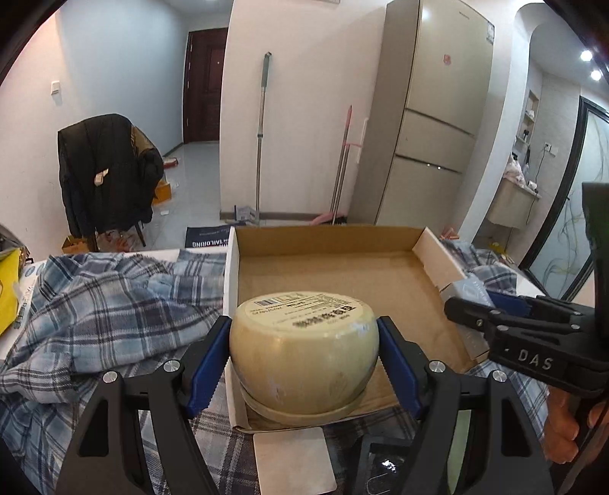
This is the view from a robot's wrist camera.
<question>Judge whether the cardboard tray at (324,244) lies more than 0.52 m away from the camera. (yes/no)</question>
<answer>no</answer>
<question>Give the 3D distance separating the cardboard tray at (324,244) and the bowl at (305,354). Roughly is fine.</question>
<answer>~0.19 m</answer>
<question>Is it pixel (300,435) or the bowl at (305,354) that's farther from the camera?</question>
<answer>pixel (300,435)</answer>
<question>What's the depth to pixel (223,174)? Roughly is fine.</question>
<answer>~1.44 m</answer>
